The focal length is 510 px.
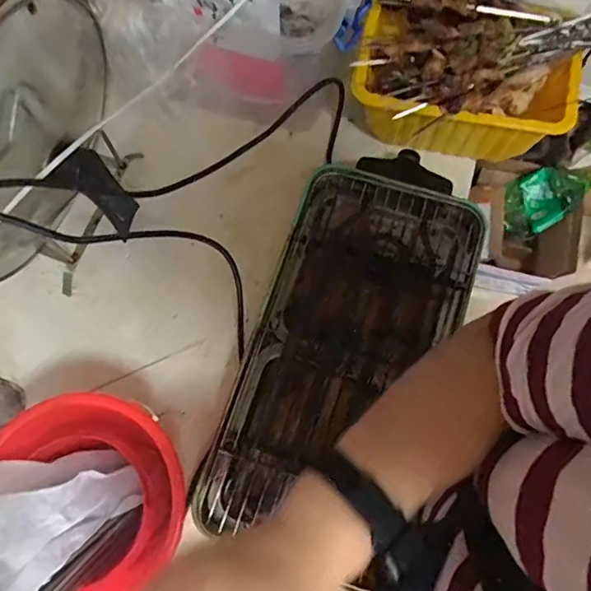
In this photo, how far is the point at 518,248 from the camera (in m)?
1.41

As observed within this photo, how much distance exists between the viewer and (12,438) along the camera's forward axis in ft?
1.55

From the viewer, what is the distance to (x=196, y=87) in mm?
692

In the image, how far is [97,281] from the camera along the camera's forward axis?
695mm

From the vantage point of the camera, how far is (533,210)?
1331 millimetres

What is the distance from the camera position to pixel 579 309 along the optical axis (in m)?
0.32

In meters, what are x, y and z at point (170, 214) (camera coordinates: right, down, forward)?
(-0.169, -0.110, 0.697)

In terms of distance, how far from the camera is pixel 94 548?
19.21 inches

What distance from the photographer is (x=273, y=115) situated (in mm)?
697

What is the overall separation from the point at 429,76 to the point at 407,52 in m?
0.04

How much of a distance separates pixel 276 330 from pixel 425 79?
1.101 feet

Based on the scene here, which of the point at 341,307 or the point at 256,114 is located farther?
the point at 256,114

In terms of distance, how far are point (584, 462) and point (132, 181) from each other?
673 mm

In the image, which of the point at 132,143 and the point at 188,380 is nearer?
the point at 188,380

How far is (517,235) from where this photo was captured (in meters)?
1.39

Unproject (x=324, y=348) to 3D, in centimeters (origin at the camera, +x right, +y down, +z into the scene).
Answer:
(3.5, 6.4, 61.9)

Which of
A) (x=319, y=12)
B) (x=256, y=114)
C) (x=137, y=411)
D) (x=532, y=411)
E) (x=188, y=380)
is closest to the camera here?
(x=532, y=411)

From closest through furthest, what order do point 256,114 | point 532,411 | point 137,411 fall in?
point 532,411
point 137,411
point 256,114

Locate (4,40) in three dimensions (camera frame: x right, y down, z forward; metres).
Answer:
(-0.353, -0.309, 0.624)

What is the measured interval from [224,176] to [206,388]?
0.29 m

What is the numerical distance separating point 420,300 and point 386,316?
1.81 inches

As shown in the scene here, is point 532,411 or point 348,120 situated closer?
point 532,411

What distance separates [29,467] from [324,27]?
540mm
